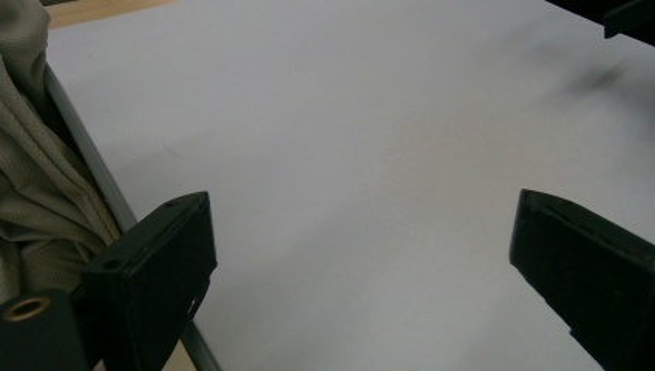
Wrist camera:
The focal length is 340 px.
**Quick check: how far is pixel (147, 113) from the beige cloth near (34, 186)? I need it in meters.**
0.158

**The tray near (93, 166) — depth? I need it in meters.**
0.123

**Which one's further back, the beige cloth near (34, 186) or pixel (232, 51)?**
pixel (232, 51)

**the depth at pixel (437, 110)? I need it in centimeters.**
30.8

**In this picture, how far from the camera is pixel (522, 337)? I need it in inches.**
7.4

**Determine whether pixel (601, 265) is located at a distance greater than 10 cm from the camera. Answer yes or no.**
no

